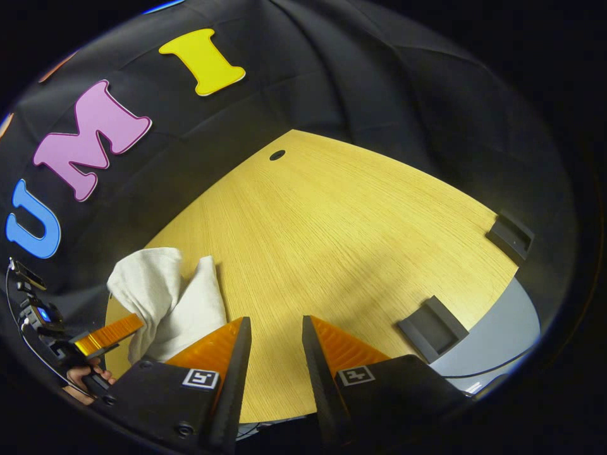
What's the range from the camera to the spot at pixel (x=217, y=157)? 606 millimeters
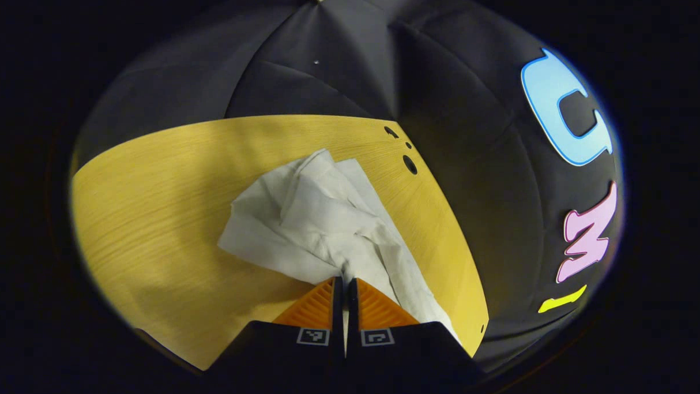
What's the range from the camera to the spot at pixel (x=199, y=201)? 97 millimeters
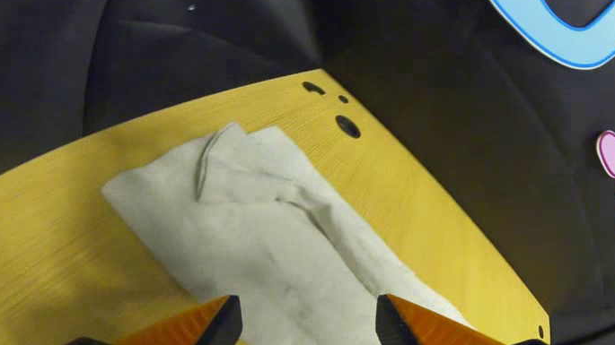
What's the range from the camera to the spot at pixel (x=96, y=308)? 121 millimeters
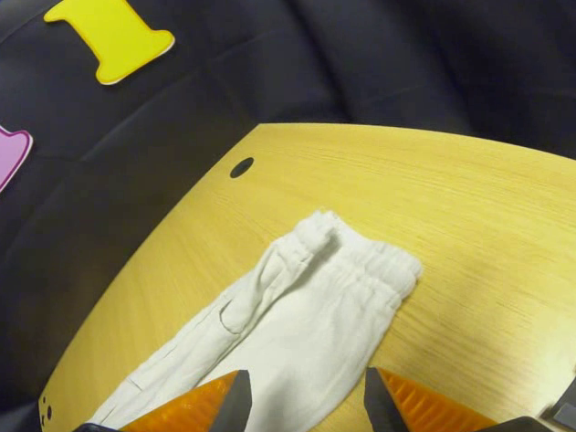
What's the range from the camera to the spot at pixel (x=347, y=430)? 144 millimeters
